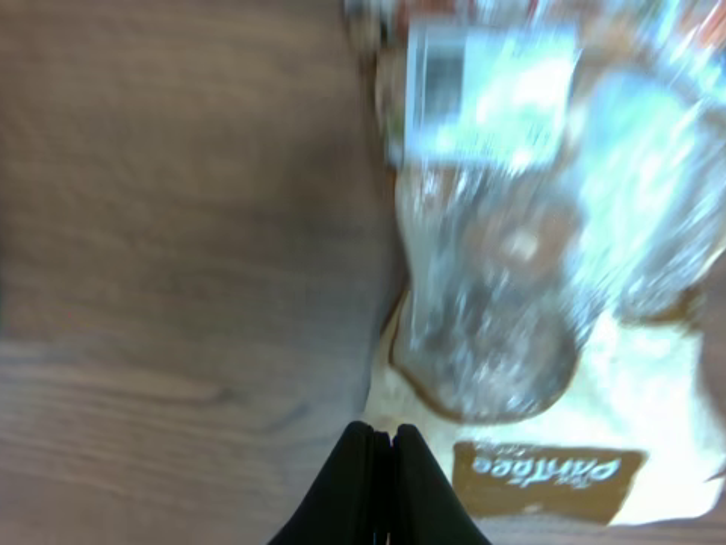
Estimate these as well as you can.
Teleop here, how wide is the barcode so I can set the jaws?
=> Approx. 12 mm
Estimate the white label located at 489,74's real width, not how big it looks in the image.
=> Approx. 49 mm
Okay, and how long is the barcode?
=> Approx. 22 mm
Please give distance of the white label located at 489,74 from the packet located at 596,121.
=> Approx. 37 mm
